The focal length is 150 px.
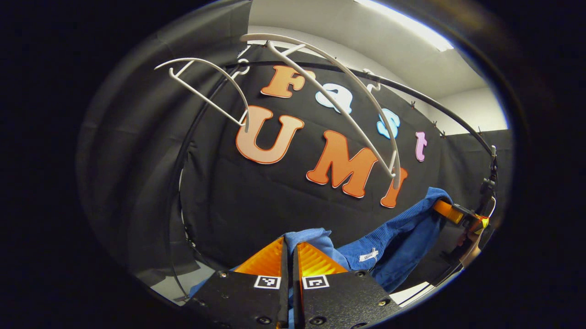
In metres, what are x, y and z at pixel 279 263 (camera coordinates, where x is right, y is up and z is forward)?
(-0.010, -0.086, 0.090)

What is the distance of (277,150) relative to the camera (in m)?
0.68

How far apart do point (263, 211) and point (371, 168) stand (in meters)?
0.61

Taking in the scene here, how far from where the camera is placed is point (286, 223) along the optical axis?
26.93 inches

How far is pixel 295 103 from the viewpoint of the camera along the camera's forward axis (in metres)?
0.70

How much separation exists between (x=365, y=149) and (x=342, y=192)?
0.929 feet

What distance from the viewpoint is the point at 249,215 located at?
2.289 feet

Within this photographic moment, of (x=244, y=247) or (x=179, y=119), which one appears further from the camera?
(x=244, y=247)

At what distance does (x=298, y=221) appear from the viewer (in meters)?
0.68

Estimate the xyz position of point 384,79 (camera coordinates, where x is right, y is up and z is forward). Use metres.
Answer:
(0.193, 0.208, 0.208)

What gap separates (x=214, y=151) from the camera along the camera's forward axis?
2.348 feet

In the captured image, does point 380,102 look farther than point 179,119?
Yes

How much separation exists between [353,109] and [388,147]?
336 millimetres

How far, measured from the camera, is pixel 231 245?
2.314ft

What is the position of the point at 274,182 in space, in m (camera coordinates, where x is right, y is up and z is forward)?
(-0.088, -0.084, 0.691)

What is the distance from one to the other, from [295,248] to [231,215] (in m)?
0.71

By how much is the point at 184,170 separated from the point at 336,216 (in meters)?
0.89

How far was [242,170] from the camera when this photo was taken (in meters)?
0.71

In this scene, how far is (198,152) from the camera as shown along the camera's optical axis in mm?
700

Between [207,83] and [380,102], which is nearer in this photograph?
[207,83]

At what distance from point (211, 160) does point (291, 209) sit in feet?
1.72
